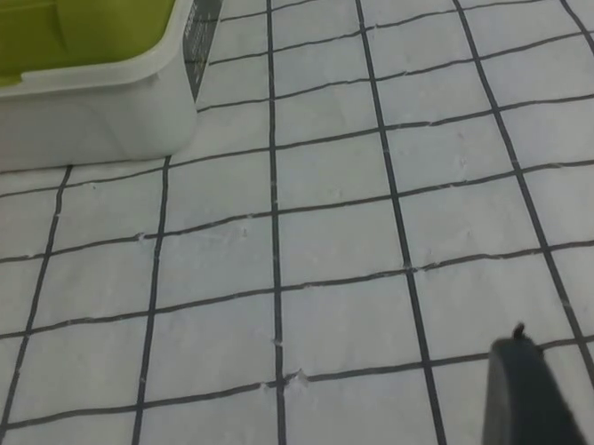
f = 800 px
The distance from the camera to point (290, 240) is 0.340 metres.
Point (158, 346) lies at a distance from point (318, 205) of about 0.092 metres.
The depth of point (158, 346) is 0.316 metres.
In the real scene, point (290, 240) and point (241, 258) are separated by 0.022 metres, point to point.
